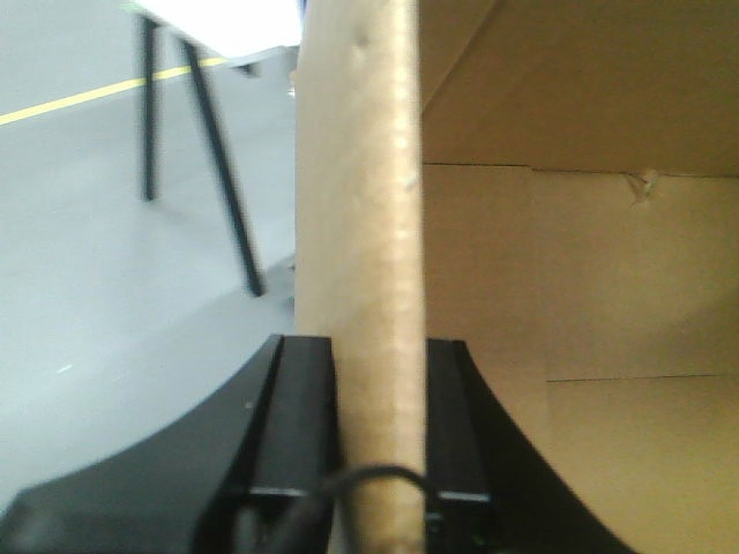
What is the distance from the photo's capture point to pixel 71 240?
120.4 centimetres

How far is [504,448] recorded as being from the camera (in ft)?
0.28

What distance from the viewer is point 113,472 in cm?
6.6

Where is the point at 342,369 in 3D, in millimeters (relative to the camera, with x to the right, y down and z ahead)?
(-2, 21, 100)

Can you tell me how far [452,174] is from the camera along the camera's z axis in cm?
35.5

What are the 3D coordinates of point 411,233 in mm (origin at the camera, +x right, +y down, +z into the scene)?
(9, -3, 90)

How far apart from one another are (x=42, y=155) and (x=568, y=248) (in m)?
1.29

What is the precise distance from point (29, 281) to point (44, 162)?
0.30 meters

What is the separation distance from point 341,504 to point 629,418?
308mm

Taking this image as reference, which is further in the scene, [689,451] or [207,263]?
[207,263]

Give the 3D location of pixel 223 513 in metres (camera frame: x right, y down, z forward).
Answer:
(-0.015, 0.030, 0.067)

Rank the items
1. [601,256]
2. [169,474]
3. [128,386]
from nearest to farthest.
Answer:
[169,474]
[601,256]
[128,386]

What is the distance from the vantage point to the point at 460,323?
34.1 cm

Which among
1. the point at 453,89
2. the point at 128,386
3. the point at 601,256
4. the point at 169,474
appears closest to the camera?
the point at 169,474

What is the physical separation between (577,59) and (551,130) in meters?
0.07

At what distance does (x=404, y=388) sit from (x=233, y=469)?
27 mm

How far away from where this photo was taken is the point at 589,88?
0.906ft

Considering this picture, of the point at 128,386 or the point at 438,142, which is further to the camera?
the point at 128,386

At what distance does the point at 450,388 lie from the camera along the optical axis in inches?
3.77

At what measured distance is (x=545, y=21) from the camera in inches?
8.58

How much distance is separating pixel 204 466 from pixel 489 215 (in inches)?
11.32

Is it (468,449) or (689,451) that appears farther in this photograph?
(689,451)

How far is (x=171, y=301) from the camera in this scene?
117.4 cm
